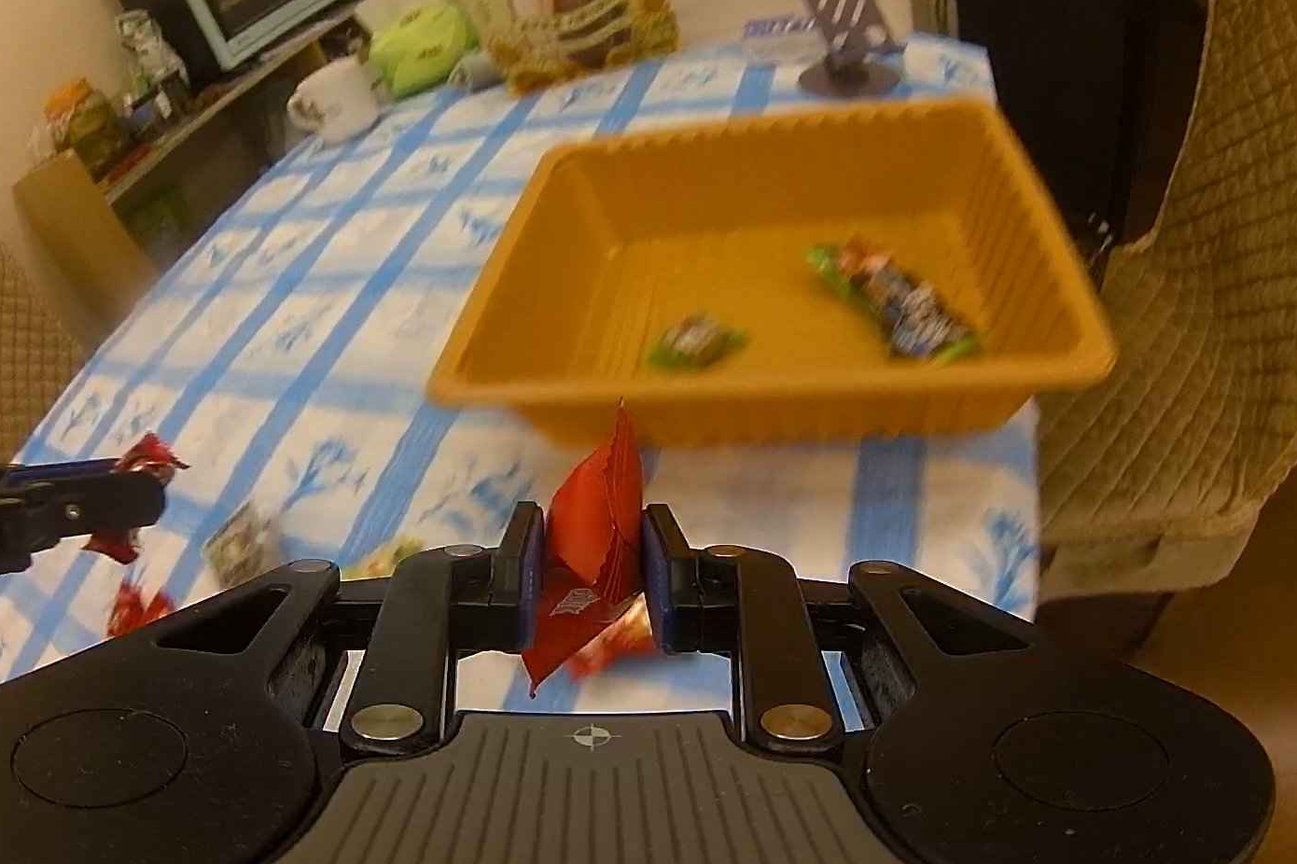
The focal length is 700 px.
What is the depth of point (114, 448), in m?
0.47
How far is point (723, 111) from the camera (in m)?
0.55
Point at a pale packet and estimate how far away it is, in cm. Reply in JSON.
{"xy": [239, 544], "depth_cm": 32.7}
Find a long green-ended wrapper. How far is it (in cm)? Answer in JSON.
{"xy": [897, 301], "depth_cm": 31.1}
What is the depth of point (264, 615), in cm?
7.9
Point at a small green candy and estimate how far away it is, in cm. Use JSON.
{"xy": [696, 343], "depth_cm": 34.2}
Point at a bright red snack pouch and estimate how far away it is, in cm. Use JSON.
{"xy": [598, 530], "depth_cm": 12.7}
